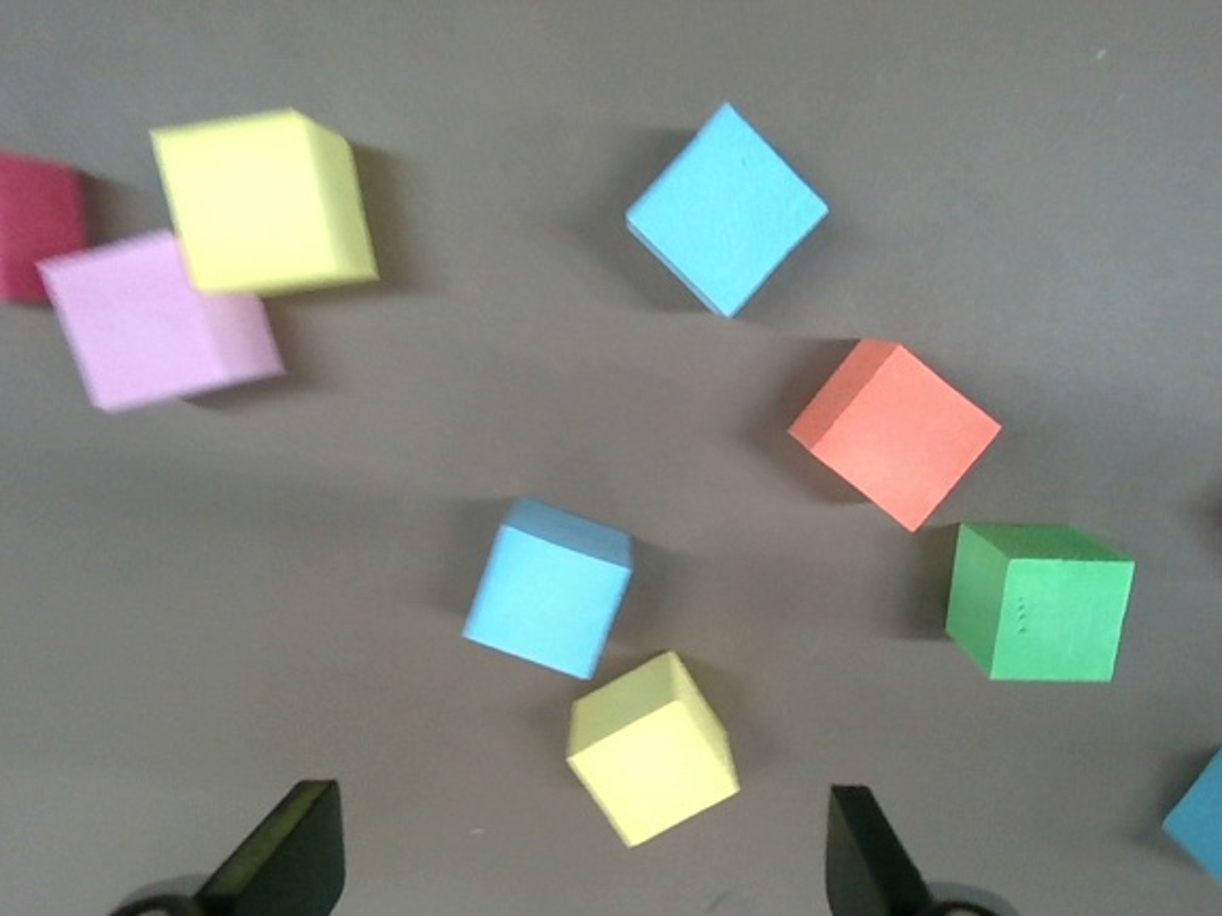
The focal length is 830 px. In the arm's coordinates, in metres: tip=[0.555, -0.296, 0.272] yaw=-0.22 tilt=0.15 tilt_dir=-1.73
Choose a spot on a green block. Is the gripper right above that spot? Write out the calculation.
Green block: at (1038, 589)
Spot straight below the gripper: (610, 514)
Error right in the picture ≈ 0.201 m
Error up in the picture ≈ -0.028 m
Picture right, in the arm's axes = (cos(yaw), sin(yaw)) = (cos(-0.22), sin(-0.22)) = (0.976, -0.218)
Picture up, in the arm's axes = (-sin(yaw), cos(yaw)) = (0.218, 0.976)
Move = error right * picture right + error up * picture up = 0.201 * (0.976, -0.218) + (-0.028) * (0.218, 0.976) = (0.190, -0.071) m
Goal = tip + move = (0.555, -0.296) + (0.190, -0.071) = (0.745, -0.367) m
Distance to move = sqrt(0.190^2 + (-0.071)^2) = 0.203 m
Lined up (within 0.02 m)? 0.203 >= 0.02, so no
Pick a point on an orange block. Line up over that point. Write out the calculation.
Orange block: at (887, 423)
Spot straight below the gripper: (610, 514)
Error right in the picture ≈ 0.125 m
Error up in the picture ≈ 0.051 m
Picture right, in the arm's axes = (cos(yaw), sin(yaw)) = (cos(-0.22), sin(-0.22)) = (0.976, -0.218)
Picture up, in the arm's axes = (-sin(yaw), cos(yaw)) = (0.218, 0.976)
Move = error right * picture right + error up * picture up = 0.125 * (0.976, -0.218) + 0.051 * (0.218, 0.976) = (0.133, 0.023) m
Goal = tip + move = (0.555, -0.296) + (0.133, 0.023) = (0.688, -0.273) m
Distance to move = sqrt(0.133^2 + 0.023^2) = 0.135 m
Lined up to begin with (within 0.02 m)? 0.135 >= 0.02, so no
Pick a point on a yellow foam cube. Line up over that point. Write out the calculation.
Yellow foam cube: at (651, 755)
Spot straight below the gripper: (610, 514)
Error right in the picture ≈ 0.018 m
Error up in the picture ≈ -0.110 m
Picture right, in the arm's axes = (cos(yaw), sin(yaw)) = (cos(-0.22), sin(-0.22)) = (0.976, -0.218)
Picture up, in the arm's axes = (-sin(yaw), cos(yaw)) = (0.218, 0.976)
Move = error right * picture right + error up * picture up = 0.018 * (0.976, -0.218) + (-0.110) * (0.218, 0.976) = (-0.006, -0.111) m
Goal = tip + move = (0.555, -0.296) + (-0.006, -0.111) = (0.549, -0.407) m
Distance to move = sqrt((-0.006)^2 + (-0.111)^2) = 0.111 m
Lined up to begin with (within 0.02 m)? 0.111 >= 0.02, so no
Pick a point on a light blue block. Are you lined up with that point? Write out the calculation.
Light blue block: at (725, 211)
Spot straight below the gripper: (610, 514)
Error right in the picture ≈ 0.053 m
Error up in the picture ≈ 0.142 m
Picture right, in the arm's axes = (cos(yaw), sin(yaw)) = (cos(-0.22), sin(-0.22)) = (0.976, -0.218)
Picture up, in the arm's axes = (-sin(yaw), cos(yaw)) = (0.218, 0.976)
Move = error right * picture right + error up * picture up = 0.053 * (0.976, -0.218) + 0.142 * (0.218, 0.976) = (0.083, 0.127) m
Goal = tip + move = (0.555, -0.296) + (0.083, 0.127) = (0.638, -0.169) m
Distance to move = sqrt(0.083^2 + 0.127^2) = 0.152 m
Lined up (within 0.02 m)? 0.152 >= 0.02, so no
